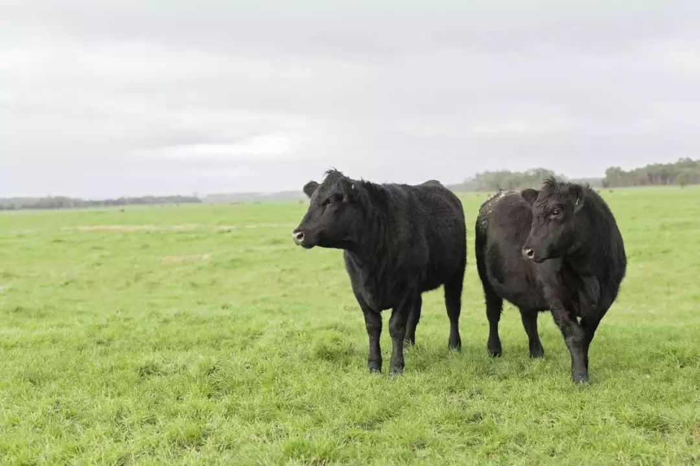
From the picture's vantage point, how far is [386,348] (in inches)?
332

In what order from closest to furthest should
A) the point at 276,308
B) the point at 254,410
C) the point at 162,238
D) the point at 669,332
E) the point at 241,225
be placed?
the point at 254,410 < the point at 669,332 < the point at 276,308 < the point at 162,238 < the point at 241,225

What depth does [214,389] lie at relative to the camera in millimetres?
6453

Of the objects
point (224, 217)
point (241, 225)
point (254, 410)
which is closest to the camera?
point (254, 410)

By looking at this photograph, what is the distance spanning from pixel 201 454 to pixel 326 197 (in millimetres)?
3222

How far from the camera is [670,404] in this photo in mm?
5527

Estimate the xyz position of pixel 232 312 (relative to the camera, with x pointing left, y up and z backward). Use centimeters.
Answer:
(250, -170, -1169)

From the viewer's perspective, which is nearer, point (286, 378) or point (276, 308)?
point (286, 378)

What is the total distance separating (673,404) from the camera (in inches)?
217

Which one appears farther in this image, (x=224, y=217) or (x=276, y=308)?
(x=224, y=217)

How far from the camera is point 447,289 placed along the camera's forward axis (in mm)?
8805

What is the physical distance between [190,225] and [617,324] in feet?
127

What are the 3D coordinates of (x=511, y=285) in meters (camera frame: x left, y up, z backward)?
(-2.19, -0.71, -7.49)

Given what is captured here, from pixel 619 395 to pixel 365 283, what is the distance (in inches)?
123

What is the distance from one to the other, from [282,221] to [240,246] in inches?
803

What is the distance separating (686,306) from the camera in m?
12.8

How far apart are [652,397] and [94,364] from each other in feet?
22.7

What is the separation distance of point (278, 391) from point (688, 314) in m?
9.75

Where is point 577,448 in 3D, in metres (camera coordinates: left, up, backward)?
(-1.92, -1.82, -4.64)

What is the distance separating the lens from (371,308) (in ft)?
23.6

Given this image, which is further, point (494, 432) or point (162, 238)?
point (162, 238)

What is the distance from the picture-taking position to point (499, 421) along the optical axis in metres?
5.31

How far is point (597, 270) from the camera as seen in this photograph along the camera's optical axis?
645 centimetres
